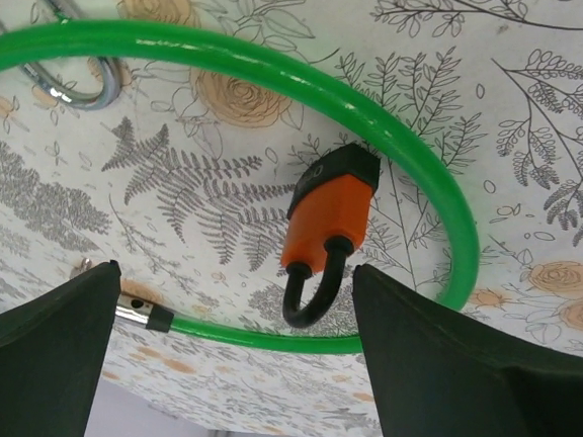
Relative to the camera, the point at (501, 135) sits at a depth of 16.3 centimeters.
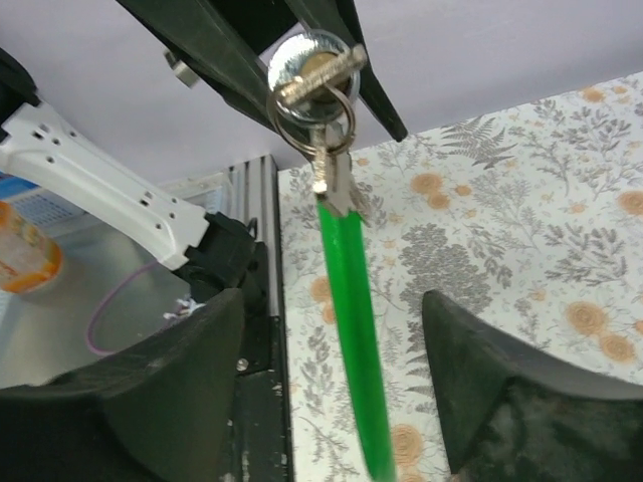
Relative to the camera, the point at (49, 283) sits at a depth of 72.7 centimeters.
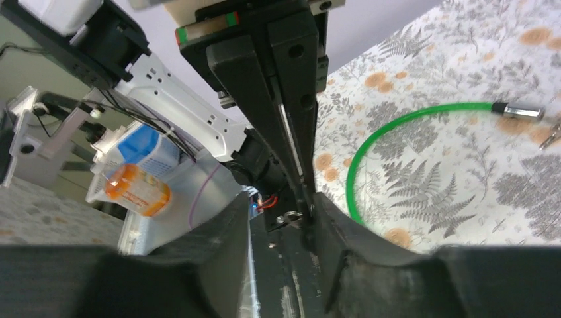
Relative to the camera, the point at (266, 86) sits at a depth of 14.4 centimeters.
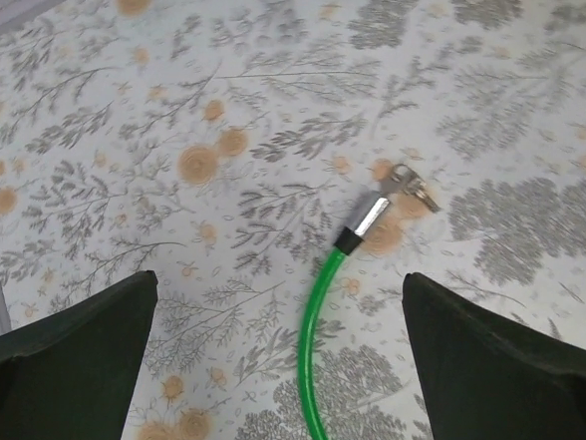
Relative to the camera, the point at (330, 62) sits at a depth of 40.5 centimeters.
